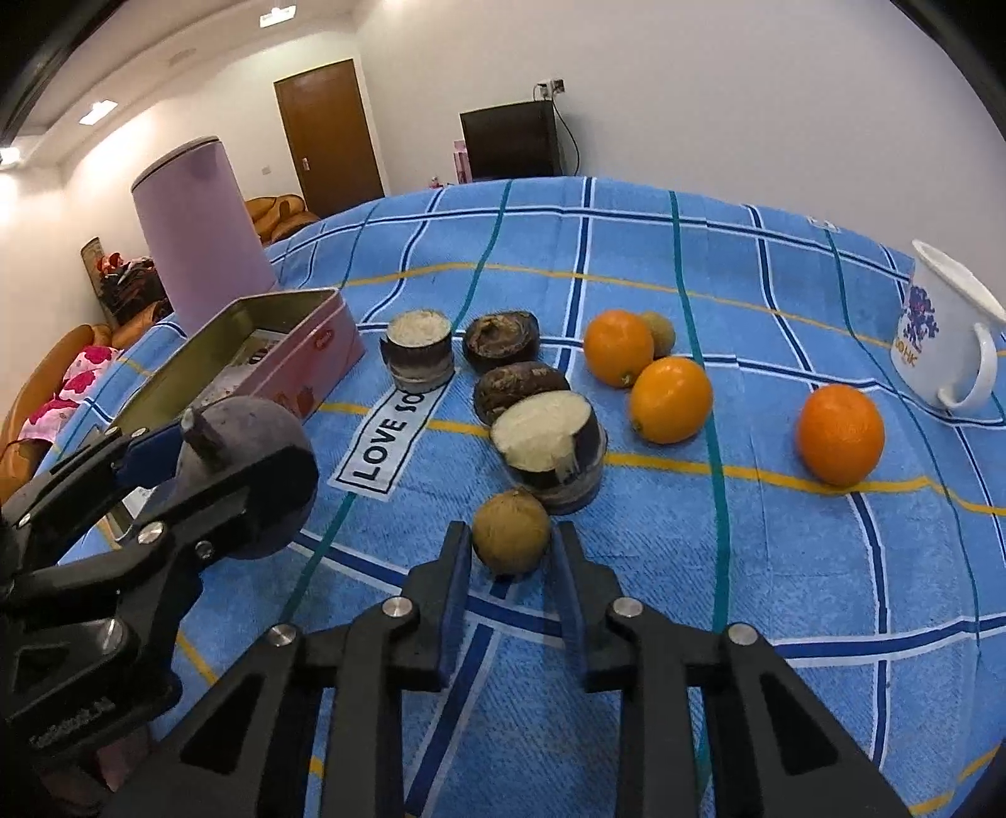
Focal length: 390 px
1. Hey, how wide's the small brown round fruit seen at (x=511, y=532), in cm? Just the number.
2.6
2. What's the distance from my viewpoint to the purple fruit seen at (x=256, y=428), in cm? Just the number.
9.2
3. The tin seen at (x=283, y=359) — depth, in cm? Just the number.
18.2
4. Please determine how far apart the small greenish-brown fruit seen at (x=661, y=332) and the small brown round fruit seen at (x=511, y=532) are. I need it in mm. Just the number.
144
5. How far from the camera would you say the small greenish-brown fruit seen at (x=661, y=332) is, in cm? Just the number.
19.6
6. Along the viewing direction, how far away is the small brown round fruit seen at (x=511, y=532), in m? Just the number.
0.116
